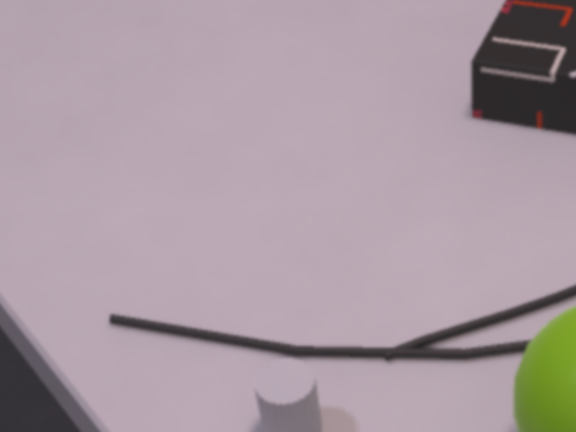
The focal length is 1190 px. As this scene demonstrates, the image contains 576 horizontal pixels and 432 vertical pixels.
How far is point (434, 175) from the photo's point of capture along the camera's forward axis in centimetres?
47.7

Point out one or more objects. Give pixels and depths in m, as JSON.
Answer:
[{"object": "box", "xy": [573, 48], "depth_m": 0.480}, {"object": "cap", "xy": [288, 404], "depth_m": 0.366}]

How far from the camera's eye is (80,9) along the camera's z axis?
0.61 metres

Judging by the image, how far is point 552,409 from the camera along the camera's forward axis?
32.7 cm

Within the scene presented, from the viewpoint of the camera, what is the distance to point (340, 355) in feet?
1.33

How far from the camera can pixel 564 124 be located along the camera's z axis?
483mm

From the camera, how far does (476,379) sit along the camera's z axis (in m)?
0.40

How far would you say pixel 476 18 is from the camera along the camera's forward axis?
55.9 centimetres

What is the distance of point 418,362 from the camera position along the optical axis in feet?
1.32
